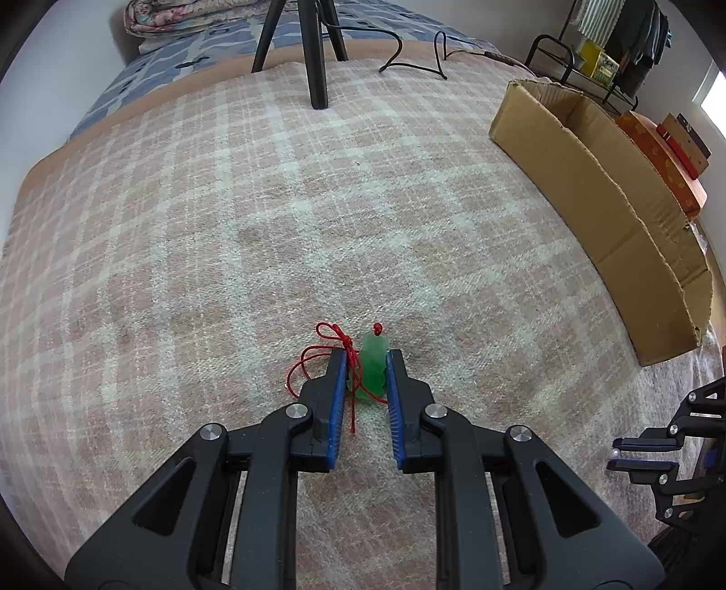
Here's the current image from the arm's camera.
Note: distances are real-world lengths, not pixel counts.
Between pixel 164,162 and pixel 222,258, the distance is 5.0in.
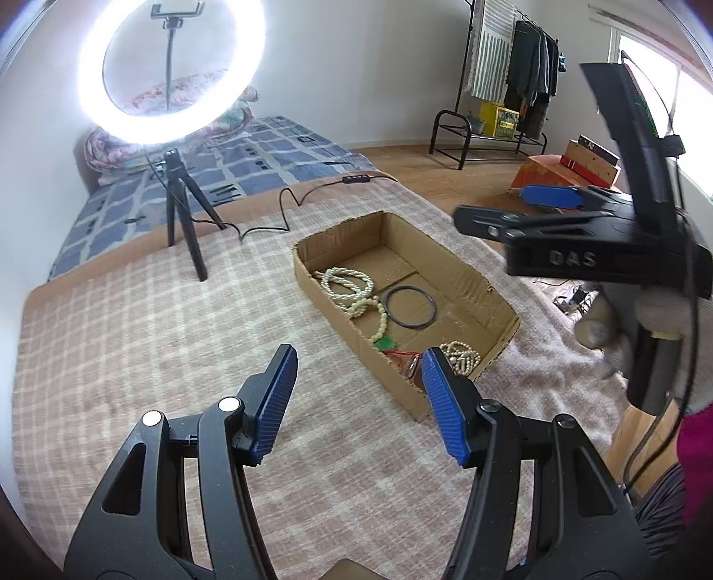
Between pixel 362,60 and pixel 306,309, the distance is 69.1in.
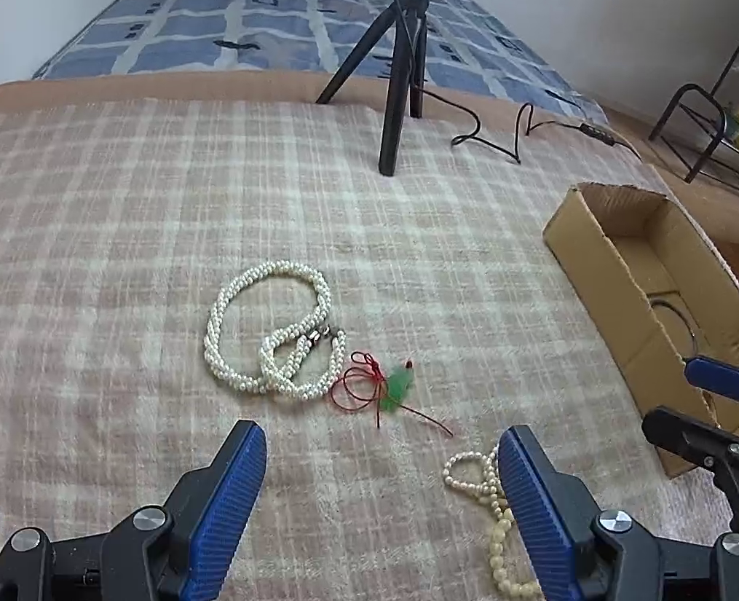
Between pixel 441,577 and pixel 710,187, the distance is 88.2in.
